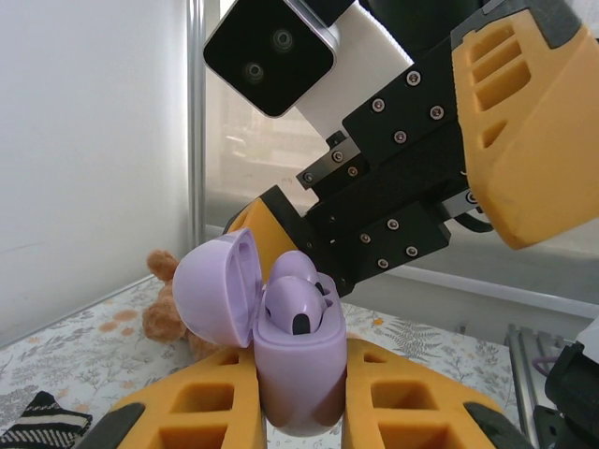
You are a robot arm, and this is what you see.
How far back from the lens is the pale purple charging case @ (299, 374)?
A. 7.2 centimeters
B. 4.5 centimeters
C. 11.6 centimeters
A. 7.2 centimeters
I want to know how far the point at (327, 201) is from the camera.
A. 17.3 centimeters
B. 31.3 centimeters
A. 17.3 centimeters
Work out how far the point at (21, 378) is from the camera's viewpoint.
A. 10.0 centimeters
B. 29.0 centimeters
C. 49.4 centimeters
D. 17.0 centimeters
C. 49.4 centimeters
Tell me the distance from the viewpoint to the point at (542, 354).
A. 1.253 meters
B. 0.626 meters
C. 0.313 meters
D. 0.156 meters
B. 0.626 meters
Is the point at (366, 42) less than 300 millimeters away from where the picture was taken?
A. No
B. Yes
B. Yes
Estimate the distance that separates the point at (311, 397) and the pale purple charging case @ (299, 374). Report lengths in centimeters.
0.6 centimeters
